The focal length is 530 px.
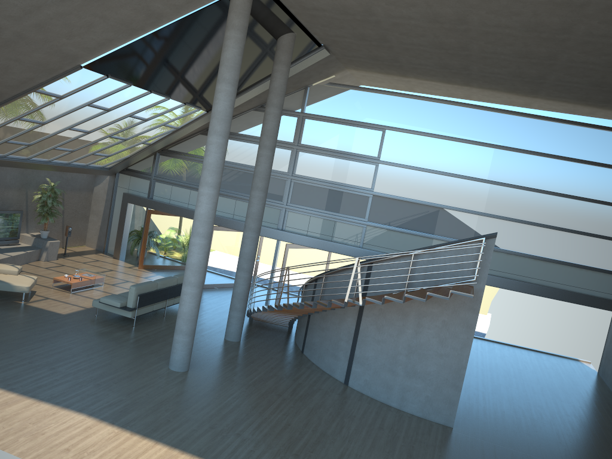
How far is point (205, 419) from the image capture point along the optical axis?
323 inches

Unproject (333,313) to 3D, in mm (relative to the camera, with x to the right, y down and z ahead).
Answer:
(585, 1769, 11166)

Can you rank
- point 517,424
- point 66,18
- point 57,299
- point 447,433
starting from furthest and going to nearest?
point 57,299, point 517,424, point 447,433, point 66,18

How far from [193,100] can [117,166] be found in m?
5.22

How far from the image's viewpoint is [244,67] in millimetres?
12514

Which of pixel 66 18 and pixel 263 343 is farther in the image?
pixel 263 343

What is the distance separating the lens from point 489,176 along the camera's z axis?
1448cm

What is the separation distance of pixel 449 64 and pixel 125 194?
36.8 ft

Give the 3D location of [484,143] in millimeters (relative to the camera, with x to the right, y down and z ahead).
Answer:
(4841, -2327, 14382)

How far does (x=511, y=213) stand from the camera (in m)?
14.5

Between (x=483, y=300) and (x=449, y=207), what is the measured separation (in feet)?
35.1

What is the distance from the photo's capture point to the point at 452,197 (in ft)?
48.1

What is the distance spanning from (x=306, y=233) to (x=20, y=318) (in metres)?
7.73

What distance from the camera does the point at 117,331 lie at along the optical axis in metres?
11.2

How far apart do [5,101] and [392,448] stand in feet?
32.4

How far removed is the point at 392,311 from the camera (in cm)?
1009

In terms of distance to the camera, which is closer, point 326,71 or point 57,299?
point 57,299

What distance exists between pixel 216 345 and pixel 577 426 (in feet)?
25.2

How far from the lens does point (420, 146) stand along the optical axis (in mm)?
14706

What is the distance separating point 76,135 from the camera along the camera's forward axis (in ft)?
45.3

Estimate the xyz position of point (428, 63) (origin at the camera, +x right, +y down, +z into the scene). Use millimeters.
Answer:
(2882, -3925, 12499)

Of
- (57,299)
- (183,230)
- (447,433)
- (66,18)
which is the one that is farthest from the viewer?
(183,230)

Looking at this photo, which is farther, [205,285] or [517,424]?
[205,285]
